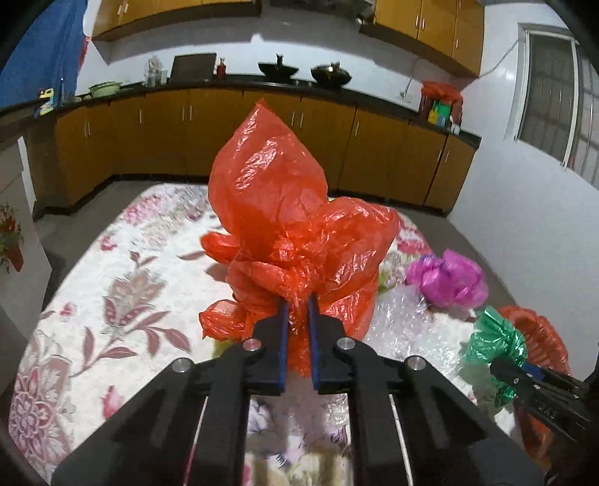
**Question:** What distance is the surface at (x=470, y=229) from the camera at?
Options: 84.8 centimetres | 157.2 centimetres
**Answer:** 157.2 centimetres

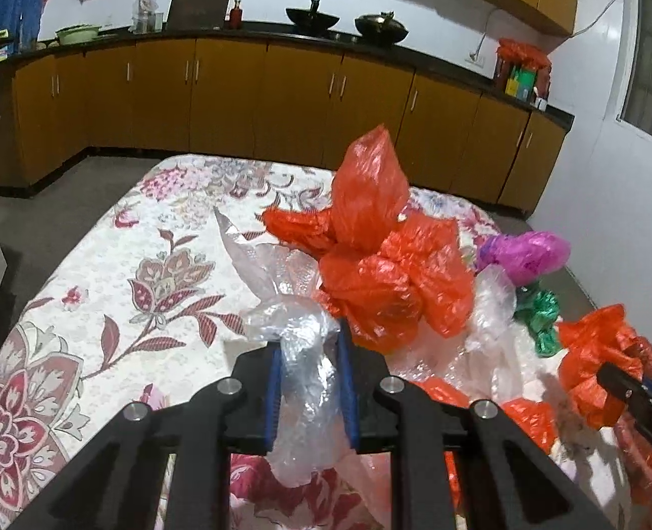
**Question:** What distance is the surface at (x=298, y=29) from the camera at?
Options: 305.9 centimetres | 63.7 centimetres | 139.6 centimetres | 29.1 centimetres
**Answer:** 139.6 centimetres

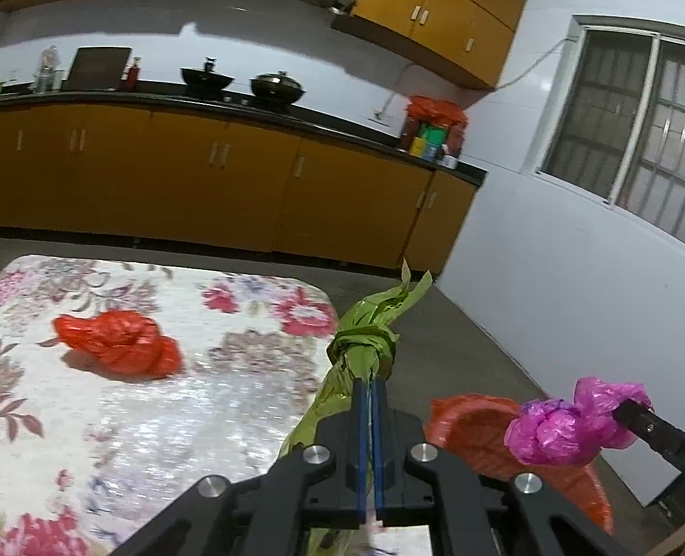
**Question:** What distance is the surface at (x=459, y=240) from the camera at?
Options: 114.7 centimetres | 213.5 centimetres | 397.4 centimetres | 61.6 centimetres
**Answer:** 213.5 centimetres

